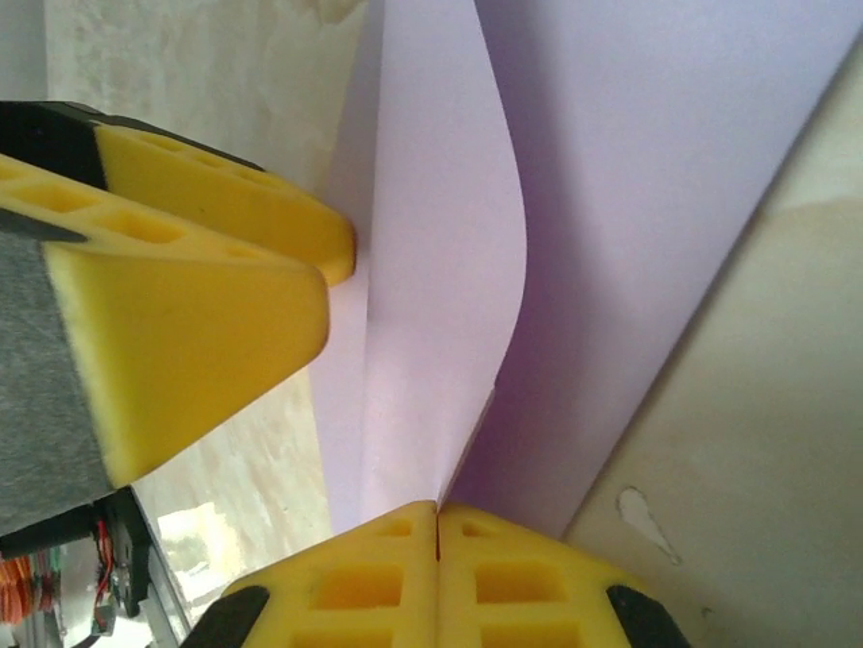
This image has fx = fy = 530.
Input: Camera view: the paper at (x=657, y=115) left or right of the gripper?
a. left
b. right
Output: b. right
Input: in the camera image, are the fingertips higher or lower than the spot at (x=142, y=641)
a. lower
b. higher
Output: b. higher
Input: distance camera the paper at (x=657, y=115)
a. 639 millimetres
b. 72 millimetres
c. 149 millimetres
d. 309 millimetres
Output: b. 72 millimetres
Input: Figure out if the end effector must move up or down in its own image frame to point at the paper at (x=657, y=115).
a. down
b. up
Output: b. up
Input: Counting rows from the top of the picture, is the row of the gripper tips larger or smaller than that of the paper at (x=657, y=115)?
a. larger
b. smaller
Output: a. larger
